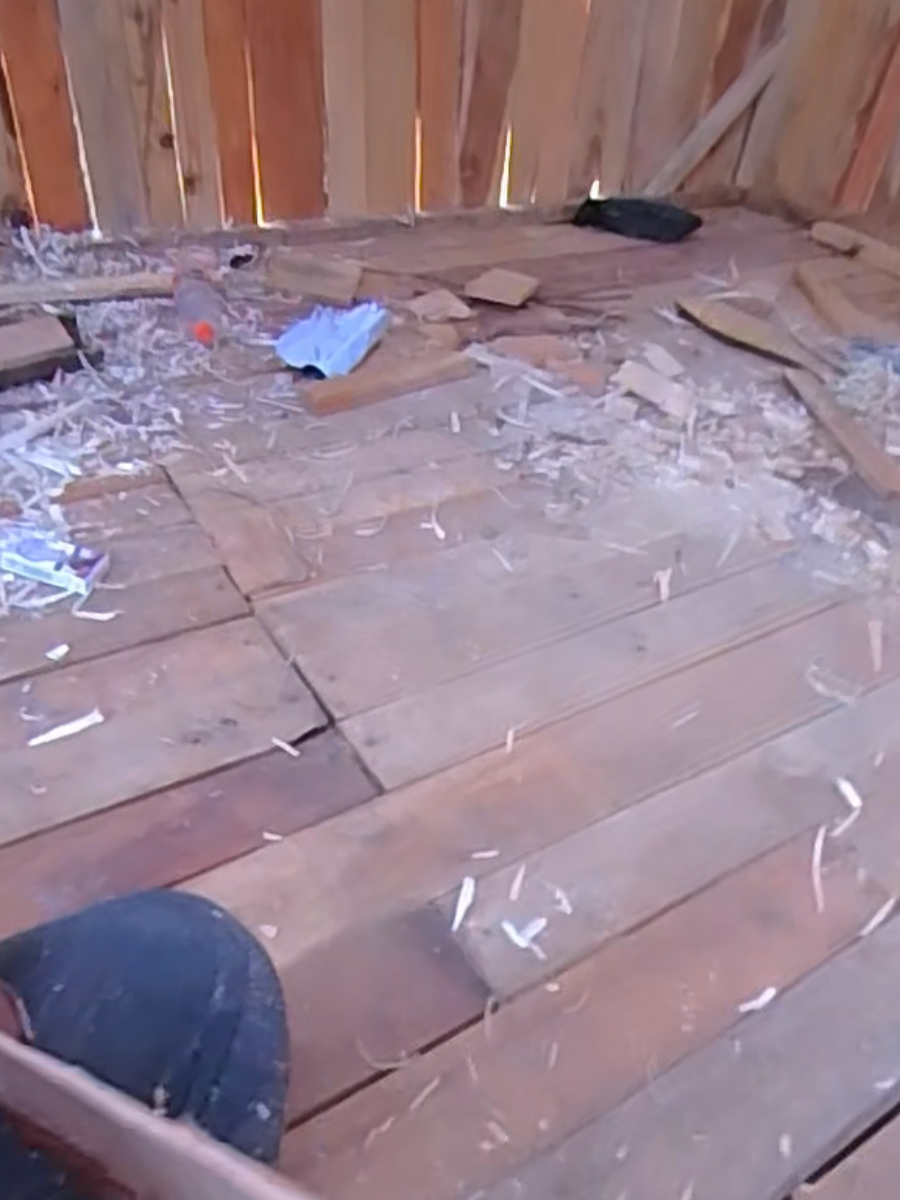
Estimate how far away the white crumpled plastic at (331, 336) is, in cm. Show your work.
Edges: (273, 343), (386, 330)
True size ≈ 17.4 cm
Size in pixels = √((386 - 273)² + (343 - 330)²) = 114 px
Focal length ≈ 960 px
Depth = focal length × true size / size in pixels = 960 × 17.4 / 114 = 146.5 cm
